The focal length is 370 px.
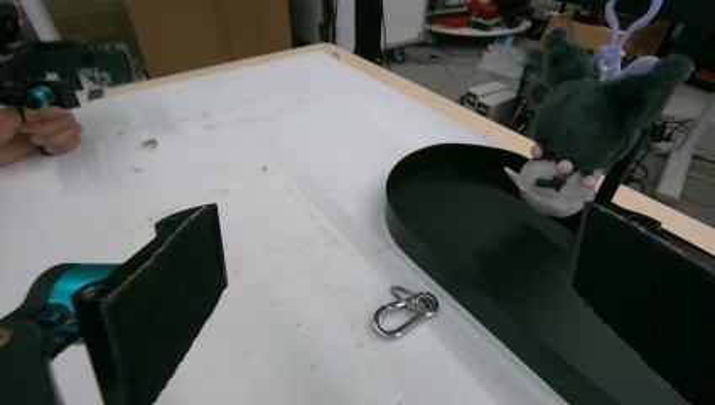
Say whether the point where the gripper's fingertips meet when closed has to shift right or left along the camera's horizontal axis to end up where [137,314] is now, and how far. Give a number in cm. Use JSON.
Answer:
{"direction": "left", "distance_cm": 4.4}

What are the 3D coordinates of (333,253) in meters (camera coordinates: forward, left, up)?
(0.298, 0.020, -0.042)

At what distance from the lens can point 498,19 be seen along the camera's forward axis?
2662 millimetres

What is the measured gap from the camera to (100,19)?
1925 mm

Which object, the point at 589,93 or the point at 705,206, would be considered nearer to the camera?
the point at 589,93

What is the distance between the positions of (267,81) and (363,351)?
0.469m

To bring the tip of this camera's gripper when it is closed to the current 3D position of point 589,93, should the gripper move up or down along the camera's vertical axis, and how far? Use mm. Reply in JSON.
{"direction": "up", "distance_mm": 75}

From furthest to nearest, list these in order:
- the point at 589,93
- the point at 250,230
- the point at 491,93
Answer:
the point at 491,93, the point at 250,230, the point at 589,93

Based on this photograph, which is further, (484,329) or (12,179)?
(12,179)

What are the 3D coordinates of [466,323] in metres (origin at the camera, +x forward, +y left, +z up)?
(0.249, -0.074, -0.082)

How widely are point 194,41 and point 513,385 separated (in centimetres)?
199.8

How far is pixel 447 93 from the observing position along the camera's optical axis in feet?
6.986

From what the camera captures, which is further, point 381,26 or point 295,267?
point 381,26

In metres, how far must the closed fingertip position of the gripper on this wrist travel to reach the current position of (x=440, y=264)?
0.158

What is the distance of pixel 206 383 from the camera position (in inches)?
8.63

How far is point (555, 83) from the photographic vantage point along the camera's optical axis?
0.853 feet

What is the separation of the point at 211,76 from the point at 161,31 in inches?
55.68

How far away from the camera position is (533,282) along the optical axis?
273mm

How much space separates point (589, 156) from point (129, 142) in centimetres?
47.2

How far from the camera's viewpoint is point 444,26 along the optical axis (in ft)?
8.855

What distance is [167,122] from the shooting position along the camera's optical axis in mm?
476

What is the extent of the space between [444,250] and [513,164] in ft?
0.406

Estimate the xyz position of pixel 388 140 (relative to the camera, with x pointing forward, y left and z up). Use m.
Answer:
(0.434, -0.037, 0.072)

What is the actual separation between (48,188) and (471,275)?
416mm

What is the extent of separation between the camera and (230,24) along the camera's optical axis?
1.803 meters

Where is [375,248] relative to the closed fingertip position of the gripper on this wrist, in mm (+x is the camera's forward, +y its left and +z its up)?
(189, -6, -32)

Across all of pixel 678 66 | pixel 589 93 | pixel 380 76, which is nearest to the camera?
pixel 678 66
